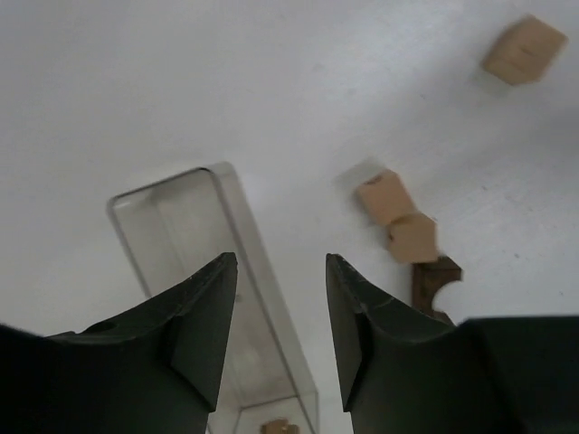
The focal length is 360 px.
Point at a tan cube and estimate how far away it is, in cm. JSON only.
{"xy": [519, 59], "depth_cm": 22.3}
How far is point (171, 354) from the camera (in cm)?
7.4
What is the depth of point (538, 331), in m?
0.033
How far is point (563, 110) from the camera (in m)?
0.255
